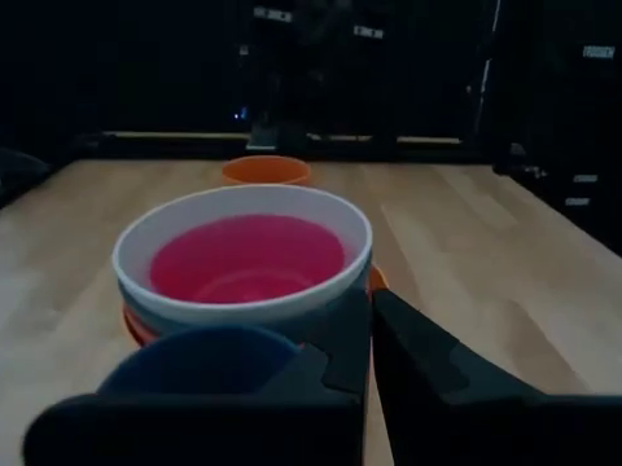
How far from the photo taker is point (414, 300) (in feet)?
1.451

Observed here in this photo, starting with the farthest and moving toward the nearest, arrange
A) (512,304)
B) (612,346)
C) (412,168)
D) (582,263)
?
1. (412,168)
2. (582,263)
3. (512,304)
4. (612,346)

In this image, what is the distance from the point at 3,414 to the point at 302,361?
355 mm

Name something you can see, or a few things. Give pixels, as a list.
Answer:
- white bowl (245, 260)

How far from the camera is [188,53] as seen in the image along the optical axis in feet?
2.966

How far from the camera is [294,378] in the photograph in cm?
6.2

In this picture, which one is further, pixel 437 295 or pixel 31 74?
pixel 31 74

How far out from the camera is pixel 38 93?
37.09 inches

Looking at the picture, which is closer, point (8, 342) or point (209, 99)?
point (8, 342)

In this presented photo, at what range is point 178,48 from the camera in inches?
35.49

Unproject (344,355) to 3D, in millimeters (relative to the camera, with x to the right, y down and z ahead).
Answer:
(6, 20, 69)

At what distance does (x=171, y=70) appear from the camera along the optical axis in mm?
920

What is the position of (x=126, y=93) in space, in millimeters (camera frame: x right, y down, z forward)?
(-408, -308, 944)

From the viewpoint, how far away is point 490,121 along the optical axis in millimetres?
789

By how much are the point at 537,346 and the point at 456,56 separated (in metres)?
0.603

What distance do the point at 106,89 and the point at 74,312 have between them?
2.191ft

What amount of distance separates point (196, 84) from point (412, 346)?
3.147 ft

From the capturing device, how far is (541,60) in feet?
2.357
